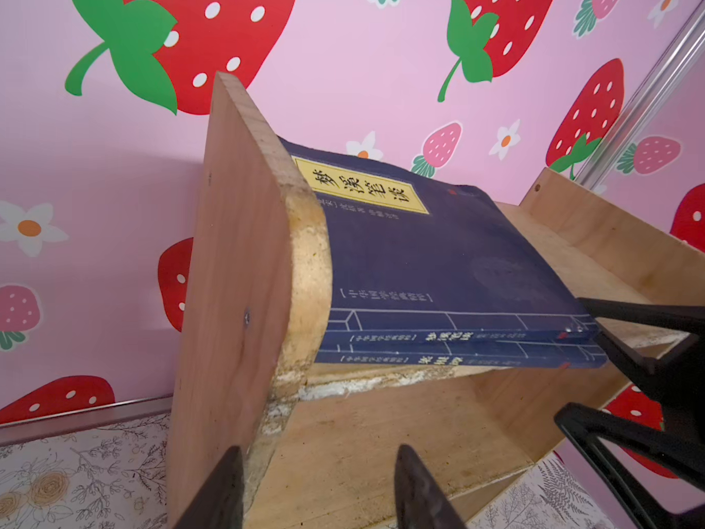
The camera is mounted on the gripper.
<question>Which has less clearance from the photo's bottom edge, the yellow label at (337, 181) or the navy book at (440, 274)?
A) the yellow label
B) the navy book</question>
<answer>B</answer>
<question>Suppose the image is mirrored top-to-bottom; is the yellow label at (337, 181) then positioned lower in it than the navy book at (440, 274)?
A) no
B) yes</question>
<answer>B</answer>
